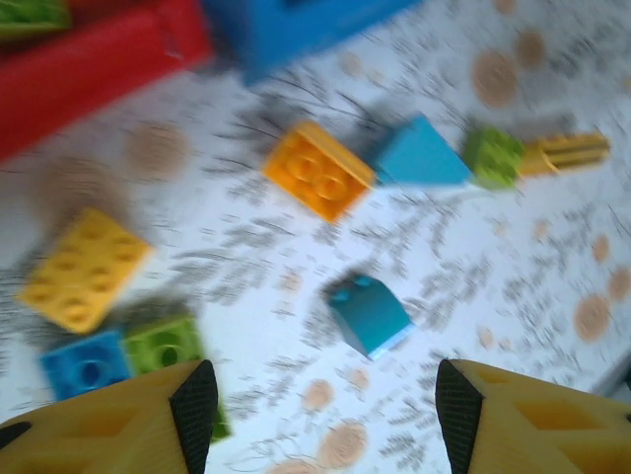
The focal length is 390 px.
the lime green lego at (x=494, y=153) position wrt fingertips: Right by 107 mm, then up by 15 mm, then forward by 167 mm.
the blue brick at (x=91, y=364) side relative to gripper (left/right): Left.
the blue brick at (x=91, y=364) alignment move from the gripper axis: Left by 102 mm, then down by 51 mm.
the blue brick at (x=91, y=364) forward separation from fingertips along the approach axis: 56 mm.
